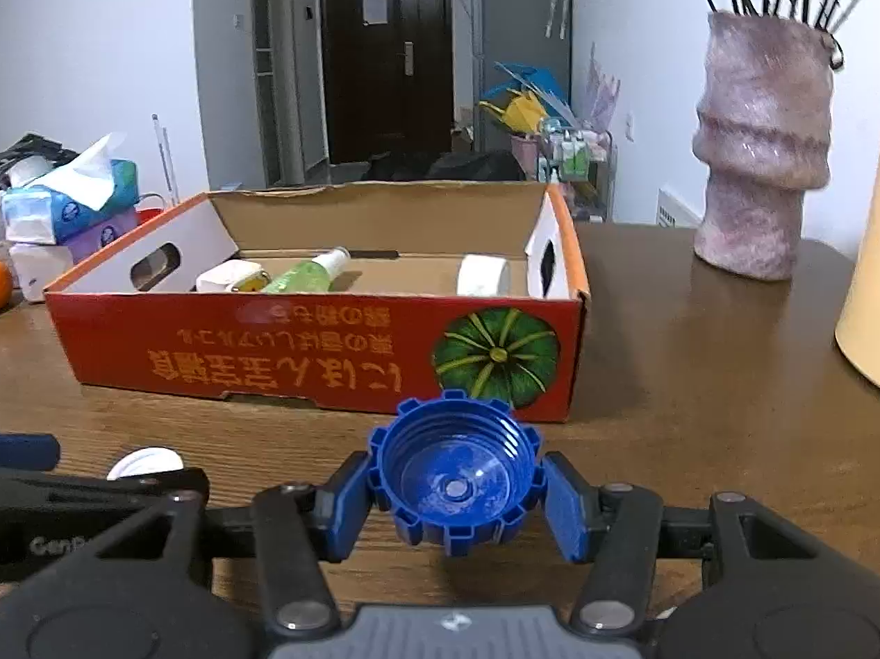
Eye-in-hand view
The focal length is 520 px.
**Question:** Which would use up more space in a suitcase: the rough pink vase or the blue cap near [458, 475]?
A: the rough pink vase
B: the blue cap
**Answer:** A

**Question:** At the same range, which of the rough pink vase or the blue cap near [458, 475] would return more points to a depth camera?
A: the blue cap
B: the rough pink vase
**Answer:** B

**Question:** Seen by the camera, which item is not farther right, the blue cap near [458, 475] or the rough pink vase?
A: the blue cap
B: the rough pink vase
**Answer:** A

**Question:** If the gripper always grabs whichever remaining object is closest to the camera, would it grab the rough pink vase earlier than the blue cap near [458, 475]?
A: no
B: yes
**Answer:** A

**Question:** If I want to set a napkin beside the blue cap near [458, 475] on the side facing the rough pink vase, which side of the blue cap near [458, 475] is that in the image, left or right?
A: left
B: right
**Answer:** B

**Question:** Sweeping your gaze down the frame from its upper edge, which would you notice first, the rough pink vase or the blue cap near [458, 475]?
A: the rough pink vase
B: the blue cap
**Answer:** A

